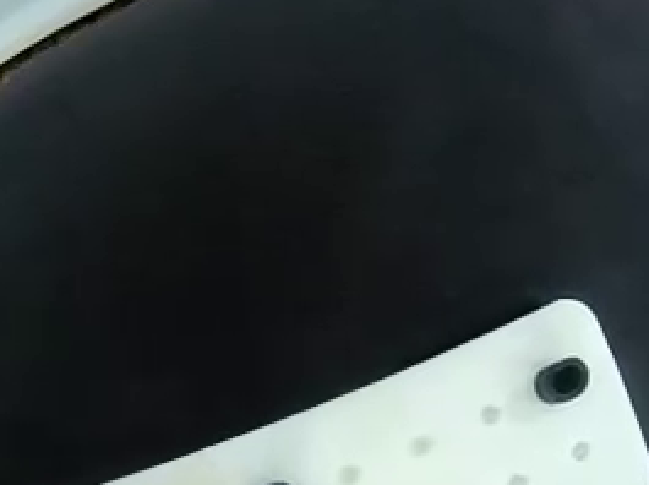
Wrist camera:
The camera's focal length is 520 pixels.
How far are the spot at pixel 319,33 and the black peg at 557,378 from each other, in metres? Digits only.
0.142
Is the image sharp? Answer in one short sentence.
No, the image is rather soft and lacks fine detail.
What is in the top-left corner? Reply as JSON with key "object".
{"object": "pale curved edge"}
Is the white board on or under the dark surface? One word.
On
